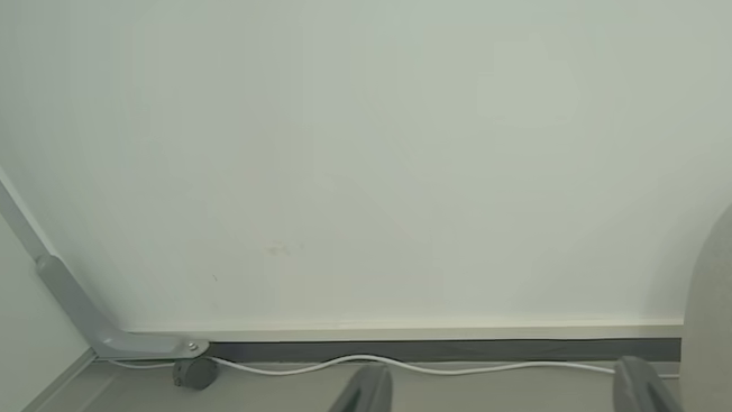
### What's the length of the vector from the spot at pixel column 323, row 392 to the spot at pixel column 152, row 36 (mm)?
515

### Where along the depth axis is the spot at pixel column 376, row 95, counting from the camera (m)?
0.696

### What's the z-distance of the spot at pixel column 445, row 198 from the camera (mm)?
724

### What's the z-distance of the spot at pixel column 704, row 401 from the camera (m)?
0.365

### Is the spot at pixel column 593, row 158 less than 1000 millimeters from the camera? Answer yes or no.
yes

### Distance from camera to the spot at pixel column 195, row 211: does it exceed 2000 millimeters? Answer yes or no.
no

